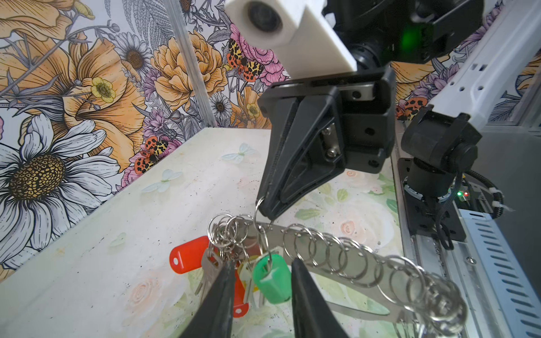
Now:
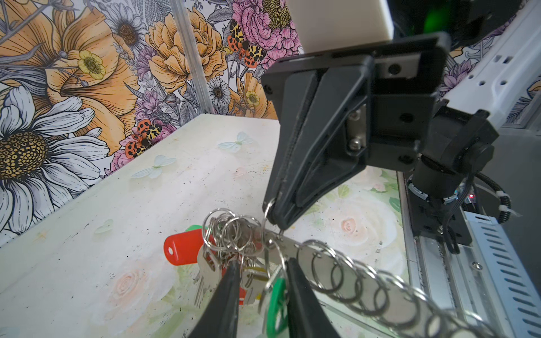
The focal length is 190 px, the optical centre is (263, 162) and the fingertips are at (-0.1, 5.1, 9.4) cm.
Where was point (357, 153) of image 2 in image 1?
[334, 160]
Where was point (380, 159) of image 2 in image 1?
[355, 163]
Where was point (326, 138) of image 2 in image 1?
[302, 151]
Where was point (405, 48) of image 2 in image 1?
[363, 79]
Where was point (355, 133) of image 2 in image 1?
[331, 144]
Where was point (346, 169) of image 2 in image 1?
[326, 172]
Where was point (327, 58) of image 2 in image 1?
[306, 86]
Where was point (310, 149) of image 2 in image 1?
[290, 159]
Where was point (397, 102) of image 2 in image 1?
[361, 120]
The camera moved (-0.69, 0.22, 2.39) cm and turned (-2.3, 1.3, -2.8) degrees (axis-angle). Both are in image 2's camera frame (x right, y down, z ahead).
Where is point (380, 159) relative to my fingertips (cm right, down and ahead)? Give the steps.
Same point in image 1: (355, 163)
Lens distortion: small
With the camera's turn undone = (355, 163) rotated by (2.3, -1.3, 2.8) degrees = (350, 160)
Disparity in x = 350 − 380 = -30 px
Pixels from centre = 350 − 263 = 87 px
Depth = (focal length × move right − pixels from centre × move ahead) ÷ disparity = (190 × (-0.69) − 87 × 2.39) ÷ (-30) = (-131.1 − 207.93) ÷ (-30) = -339.03 ÷ (-30) = 11.3 cm
Right of the camera = (x − centre x) × depth ÷ focal length = (380 − 263) × 11.3 ÷ 190 = 7.0 cm
Down from the camera = (y − centre y) × depth ÷ focal length = (159 − 162) × 11.3 ÷ 190 = -0.2 cm
From the fingertips = (right, down, depth) − fingertips = (7.0, -0.2, 11.3) − (-0.1, 5.1, 9.4) = (7.1, -5.3, 1.9) cm
Would closing now pinch that exact spot? no
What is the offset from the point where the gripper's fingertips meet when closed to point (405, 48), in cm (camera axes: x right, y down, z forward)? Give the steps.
Same point in image 1: (363, 79)
Lens distortion: small
With the camera's turn undone = (363, 79) rotated by (2.3, -1.3, 2.8) degrees = (363, 76)
Disparity in x = 363 − 405 = -42 px
Pixels from centre = 363 − 263 = 100 px
Depth = (focal length × move right − pixels from centre × move ahead) ÷ disparity = (190 × (-0.69) − 100 × 2.39) ÷ (-42) = (-131.1 − 239) ÷ (-42) = -370.1 ÷ (-42) = 8.8 cm
Right of the camera ≈ 6.6 cm
Down from the camera ≈ -4.9 cm
From the fingertips = (right, down, depth) − fingertips = (6.6, -4.9, 8.8) − (-0.1, 5.1, 9.4) = (6.7, -10.0, -0.6) cm
Would closing now pinch that exact spot? no
